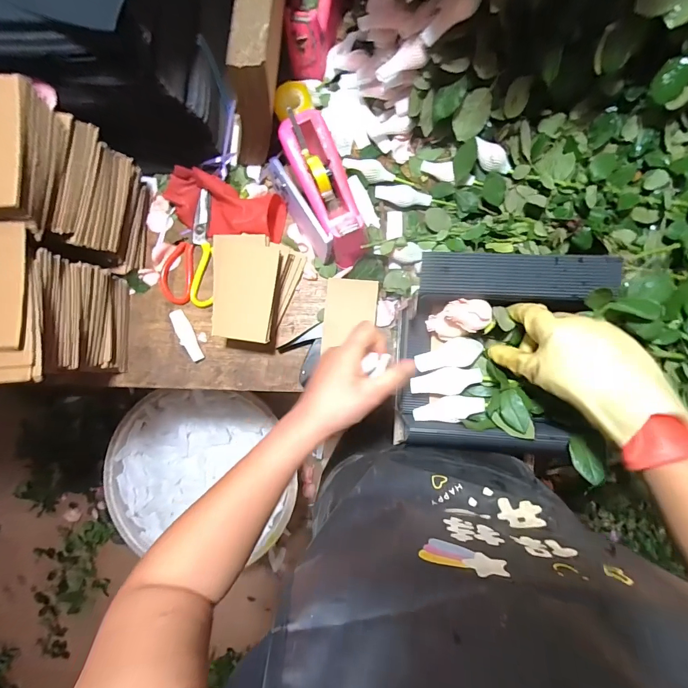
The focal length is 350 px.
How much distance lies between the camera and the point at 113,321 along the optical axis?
0.547m

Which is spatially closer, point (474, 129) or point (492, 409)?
point (492, 409)

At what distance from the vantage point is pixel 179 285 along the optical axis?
0.580 metres

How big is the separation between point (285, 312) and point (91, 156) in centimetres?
32.4

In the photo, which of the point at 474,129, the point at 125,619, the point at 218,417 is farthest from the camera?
the point at 218,417

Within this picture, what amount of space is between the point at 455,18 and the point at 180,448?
1.076m

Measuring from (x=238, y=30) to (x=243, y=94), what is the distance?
0.194ft

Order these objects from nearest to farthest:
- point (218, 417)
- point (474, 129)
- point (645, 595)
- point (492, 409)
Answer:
point (645, 595)
point (492, 409)
point (474, 129)
point (218, 417)

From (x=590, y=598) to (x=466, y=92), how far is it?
558 millimetres

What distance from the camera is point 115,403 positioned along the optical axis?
4.923ft

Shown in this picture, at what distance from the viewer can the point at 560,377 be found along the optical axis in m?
0.335

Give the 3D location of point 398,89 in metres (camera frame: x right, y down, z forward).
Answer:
(0.081, -0.376, 0.523)

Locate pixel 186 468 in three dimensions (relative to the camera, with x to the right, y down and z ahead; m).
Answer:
(-0.446, 0.351, 0.999)

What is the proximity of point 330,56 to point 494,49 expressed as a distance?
0.822 ft

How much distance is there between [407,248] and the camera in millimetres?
520

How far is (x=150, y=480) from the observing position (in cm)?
103.2

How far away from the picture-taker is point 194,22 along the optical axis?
17.67 inches

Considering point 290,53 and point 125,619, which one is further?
point 290,53

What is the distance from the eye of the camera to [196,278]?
578 millimetres

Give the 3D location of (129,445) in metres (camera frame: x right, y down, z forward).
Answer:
(-0.626, 0.295, 1.030)

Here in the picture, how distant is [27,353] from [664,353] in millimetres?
724

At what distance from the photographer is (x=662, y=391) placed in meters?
0.306

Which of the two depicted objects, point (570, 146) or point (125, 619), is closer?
point (125, 619)
